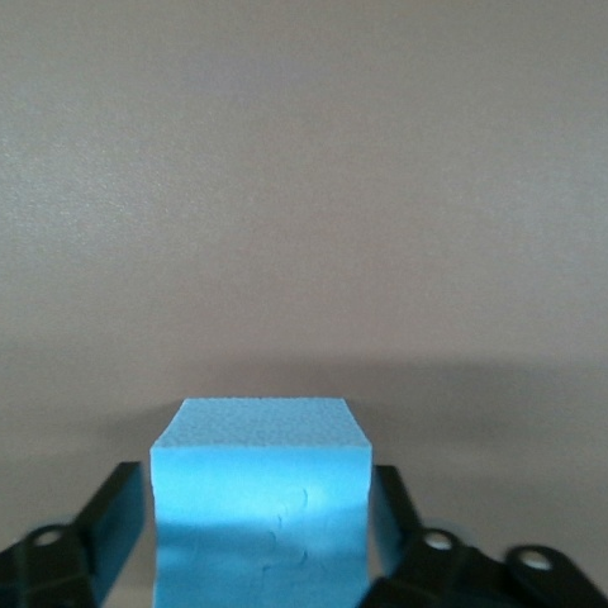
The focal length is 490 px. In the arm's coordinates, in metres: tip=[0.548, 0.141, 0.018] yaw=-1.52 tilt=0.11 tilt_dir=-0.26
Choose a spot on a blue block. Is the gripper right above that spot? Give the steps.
Blue block: at (261, 500)
Spot straight below the gripper: (261, 484)
Error right in the image ≈ 0.001 m
Error up in the image ≈ 0.010 m, ignoring height (the point only appears below the landing spot because of the viewpoint)
Image right, in the arm's axes = (cos(yaw), sin(yaw)) = (cos(-1.52), sin(-1.52)) = (0.051, -0.999)
Image up, in the arm's axes = (-sin(yaw), cos(yaw)) = (0.999, 0.051)
Move = error right × image right + error up × image up = 0.001 × (0.051, -0.999) + 0.010 × (0.999, 0.051) = (0.010, 0.000) m
Target = tip + move = (0.548, 0.141) + (0.010, 0.000) = (0.558, 0.141) m
Length of the move = √(0.010² + 0.000²) = 0.010 m
Lined up (within 0.02 m)? 0.010 < 0.02, so yes
